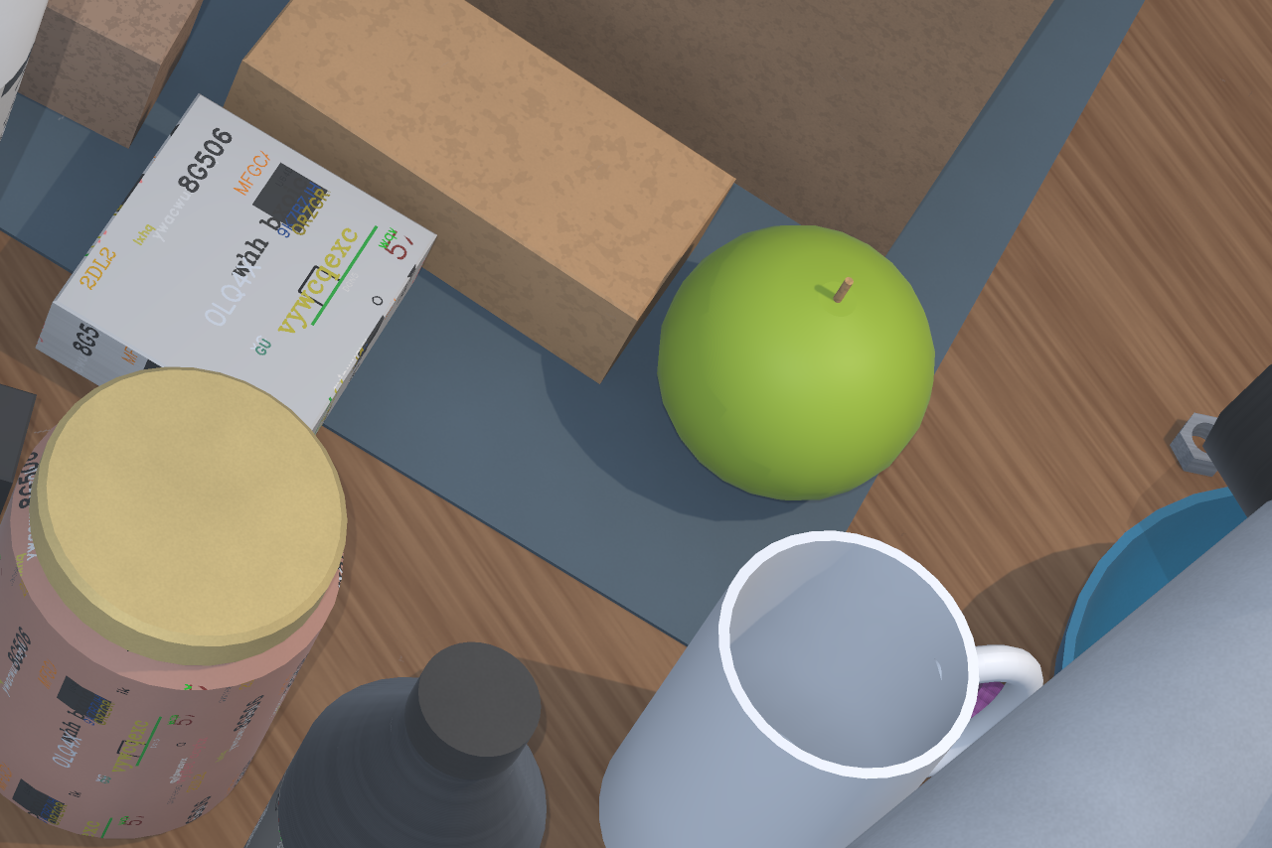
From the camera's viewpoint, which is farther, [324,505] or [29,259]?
[29,259]

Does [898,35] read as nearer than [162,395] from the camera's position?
No

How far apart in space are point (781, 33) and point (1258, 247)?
7.73 inches

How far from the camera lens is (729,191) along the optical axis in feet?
4.726

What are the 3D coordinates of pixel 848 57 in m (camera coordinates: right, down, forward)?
(0.061, -0.106, 1.376)

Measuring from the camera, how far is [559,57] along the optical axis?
1438 mm

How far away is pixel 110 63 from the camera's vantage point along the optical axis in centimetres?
135.4

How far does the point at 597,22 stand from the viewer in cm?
141.8

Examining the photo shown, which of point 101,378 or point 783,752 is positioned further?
point 101,378

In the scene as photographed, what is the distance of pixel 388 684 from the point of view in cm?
116.9

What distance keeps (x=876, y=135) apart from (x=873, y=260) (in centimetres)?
5.3

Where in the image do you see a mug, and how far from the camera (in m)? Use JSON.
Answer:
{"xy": [825, 685], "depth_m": 1.322}

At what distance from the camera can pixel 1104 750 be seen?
0.833 metres

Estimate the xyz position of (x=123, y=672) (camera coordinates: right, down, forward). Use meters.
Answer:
(-0.128, 0.062, 1.192)

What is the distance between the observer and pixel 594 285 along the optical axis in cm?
136.1

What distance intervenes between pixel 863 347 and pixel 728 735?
0.149 meters

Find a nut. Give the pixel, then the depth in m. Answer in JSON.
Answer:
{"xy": [1189, 448], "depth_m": 1.435}

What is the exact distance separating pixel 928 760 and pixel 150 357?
250mm

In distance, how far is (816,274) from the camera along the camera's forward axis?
134.4 cm
